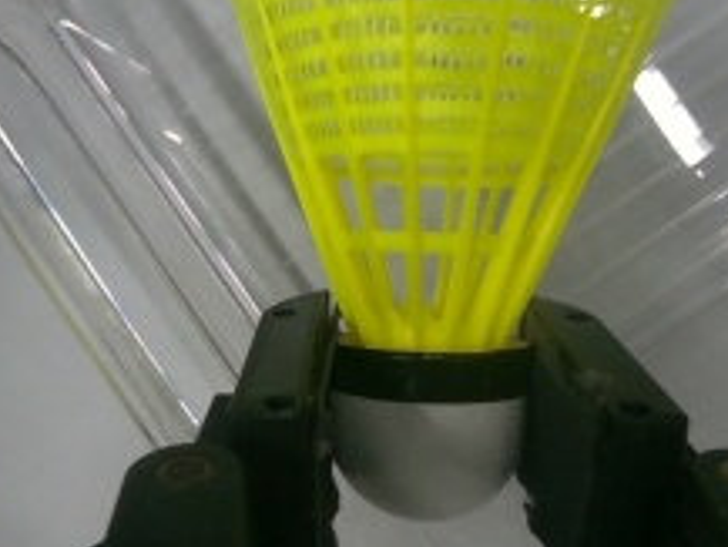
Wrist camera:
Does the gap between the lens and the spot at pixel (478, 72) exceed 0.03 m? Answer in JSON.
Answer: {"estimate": true}
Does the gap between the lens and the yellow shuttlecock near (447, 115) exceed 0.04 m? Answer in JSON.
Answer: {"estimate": true}
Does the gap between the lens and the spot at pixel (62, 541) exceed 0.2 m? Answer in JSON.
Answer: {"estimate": false}
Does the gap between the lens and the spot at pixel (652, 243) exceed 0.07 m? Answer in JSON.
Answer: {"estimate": true}
